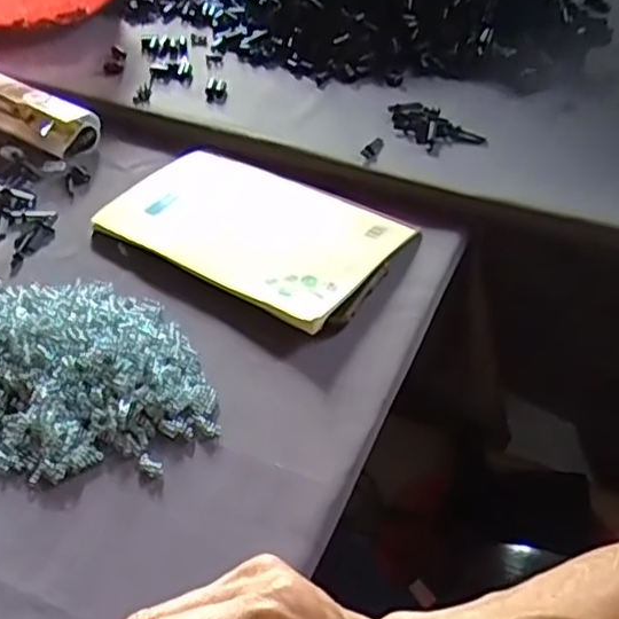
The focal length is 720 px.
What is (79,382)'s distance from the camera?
0.42 m

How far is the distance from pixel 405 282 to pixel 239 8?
0.45 metres

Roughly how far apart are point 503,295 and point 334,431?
0.28 metres

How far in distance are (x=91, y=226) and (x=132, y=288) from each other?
3.04 inches

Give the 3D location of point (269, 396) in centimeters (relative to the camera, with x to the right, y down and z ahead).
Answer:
(-2.4, 5.2, 43.5)

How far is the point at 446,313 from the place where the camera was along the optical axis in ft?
2.25

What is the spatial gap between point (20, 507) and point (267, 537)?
13.4cm

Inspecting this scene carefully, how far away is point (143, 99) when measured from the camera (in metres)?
0.67

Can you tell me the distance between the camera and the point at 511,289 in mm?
627

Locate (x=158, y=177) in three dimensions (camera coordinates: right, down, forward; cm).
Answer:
(-12.4, -10.9, 59.3)

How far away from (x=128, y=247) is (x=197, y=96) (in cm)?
21.2

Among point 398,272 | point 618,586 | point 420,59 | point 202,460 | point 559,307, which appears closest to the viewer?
point 618,586

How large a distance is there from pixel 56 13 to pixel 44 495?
56.5 centimetres

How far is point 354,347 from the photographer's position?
463 mm

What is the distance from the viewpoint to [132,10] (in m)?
0.82

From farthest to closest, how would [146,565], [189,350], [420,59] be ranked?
1. [420,59]
2. [189,350]
3. [146,565]

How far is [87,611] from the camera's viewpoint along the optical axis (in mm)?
341

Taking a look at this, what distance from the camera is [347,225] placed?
550mm

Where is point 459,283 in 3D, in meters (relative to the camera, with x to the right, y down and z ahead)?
(0.132, -0.023, 0.639)

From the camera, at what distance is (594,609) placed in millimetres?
291

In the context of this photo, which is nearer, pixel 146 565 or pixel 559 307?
pixel 146 565

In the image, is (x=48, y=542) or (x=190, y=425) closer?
(x=48, y=542)
